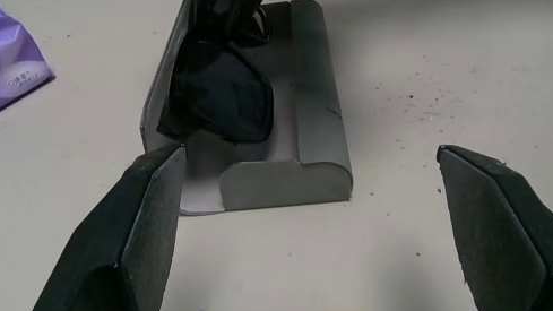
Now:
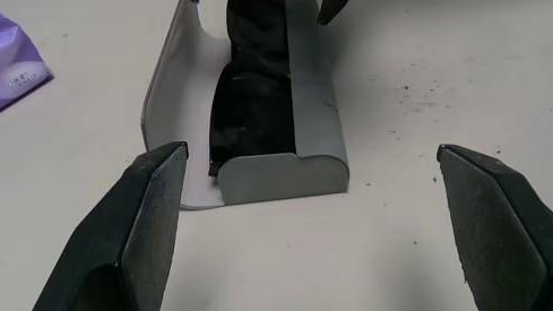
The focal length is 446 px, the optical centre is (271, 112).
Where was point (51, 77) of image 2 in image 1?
[53, 77]
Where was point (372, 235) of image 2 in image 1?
[375, 246]
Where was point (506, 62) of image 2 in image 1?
[511, 73]
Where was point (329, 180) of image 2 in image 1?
[332, 188]
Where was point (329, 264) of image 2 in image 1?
[330, 274]
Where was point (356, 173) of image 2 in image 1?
[360, 181]
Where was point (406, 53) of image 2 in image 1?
[411, 62]
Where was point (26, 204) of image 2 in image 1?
[23, 205]
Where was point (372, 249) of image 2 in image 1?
[374, 260]
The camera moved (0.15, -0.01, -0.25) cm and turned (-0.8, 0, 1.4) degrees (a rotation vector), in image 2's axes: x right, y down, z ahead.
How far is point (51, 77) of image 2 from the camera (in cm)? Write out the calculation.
Same point in image 1: (53, 77)
Lens distortion: small
Without the rotation = (53, 77) rotated by (0.8, 0, -1.4) degrees = (52, 76)
Shift in x = 52 - 51 = 1 px, too small to triangulate
Depth by eye ≈ 31.9 cm
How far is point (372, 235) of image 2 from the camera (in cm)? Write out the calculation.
Same point in image 1: (375, 246)
Lens distortion: small
Without the rotation = (375, 246) rotated by (0.8, 0, -1.4) degrees = (378, 237)
Shift in x = 378 - 372 = 6 px, too small to triangulate
Depth by eye ≈ 17.6 cm
